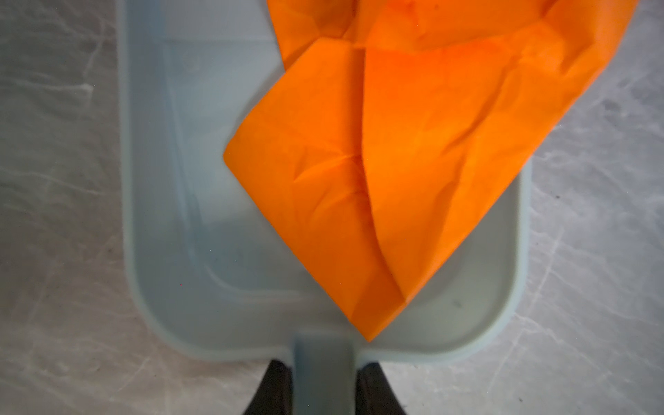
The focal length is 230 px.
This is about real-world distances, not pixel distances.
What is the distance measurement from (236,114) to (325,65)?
37 millimetres

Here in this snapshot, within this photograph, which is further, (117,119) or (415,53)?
(117,119)

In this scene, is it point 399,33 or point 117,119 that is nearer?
point 399,33

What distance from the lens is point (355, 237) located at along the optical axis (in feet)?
0.243

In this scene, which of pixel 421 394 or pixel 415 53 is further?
pixel 421 394

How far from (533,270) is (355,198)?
0.280 feet

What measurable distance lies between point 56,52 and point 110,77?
2.0 centimetres

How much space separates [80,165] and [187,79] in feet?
0.174

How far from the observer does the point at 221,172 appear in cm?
8.9

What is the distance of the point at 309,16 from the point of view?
74 millimetres

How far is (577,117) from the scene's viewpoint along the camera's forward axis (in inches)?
3.45

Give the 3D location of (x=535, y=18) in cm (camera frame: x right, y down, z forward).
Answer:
(5.4, -4.4, 5.8)

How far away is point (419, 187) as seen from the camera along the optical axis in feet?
0.218

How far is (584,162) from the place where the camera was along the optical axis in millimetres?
90

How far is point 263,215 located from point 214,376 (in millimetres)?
73

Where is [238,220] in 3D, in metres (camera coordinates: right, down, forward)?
(-0.034, 0.006, 0.093)

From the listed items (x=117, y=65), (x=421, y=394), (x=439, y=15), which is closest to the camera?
(x=439, y=15)

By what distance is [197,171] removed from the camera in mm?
89

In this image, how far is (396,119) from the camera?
66 mm

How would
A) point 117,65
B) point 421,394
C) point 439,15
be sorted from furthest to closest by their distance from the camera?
point 421,394 → point 117,65 → point 439,15

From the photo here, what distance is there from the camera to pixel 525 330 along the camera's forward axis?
101 mm

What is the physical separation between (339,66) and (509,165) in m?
0.055

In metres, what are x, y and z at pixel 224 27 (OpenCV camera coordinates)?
(-0.035, -0.058, 0.082)
